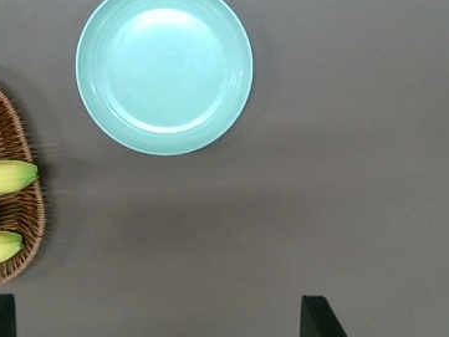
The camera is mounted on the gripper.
**Question:** How far should the end effector advance along its axis to be level with the plate at column 163, row 52?
(A) 34.3 in (B) 15.8 in
**Answer:** (B) 15.8 in

**Question:** In the end effector frame, what up/down move lines me up with the plate at column 163, row 52?
(A) down by 4.3 in (B) up by 4.3 in
**Answer:** (B) up by 4.3 in

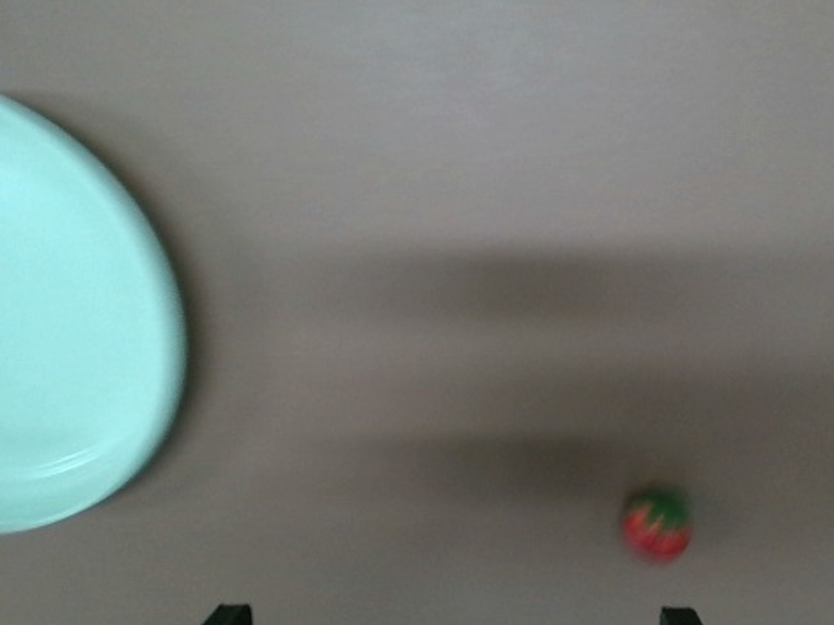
**Question:** How far should the end effector advance along its axis to be level with the plate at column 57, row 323?
(A) 12.4 in (B) 5.8 in
**Answer:** (B) 5.8 in

**Question:** In the end effector frame, what up/down move lines me up with the plate?
(A) down by 2.6 in (B) up by 2.6 in
**Answer:** (B) up by 2.6 in

